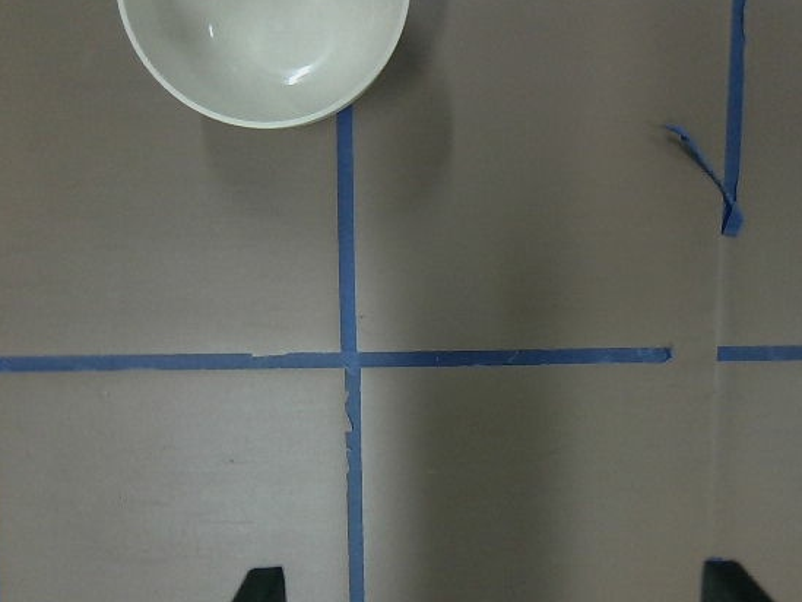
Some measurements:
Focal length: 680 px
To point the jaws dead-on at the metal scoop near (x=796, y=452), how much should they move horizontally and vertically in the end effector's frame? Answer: I can't answer that: there isn't a metal scoop in the photo.
Is the bowl near (x=265, y=48) still farther away than 66 cm along the line the tool tip is pointing? (yes/no) Answer: no
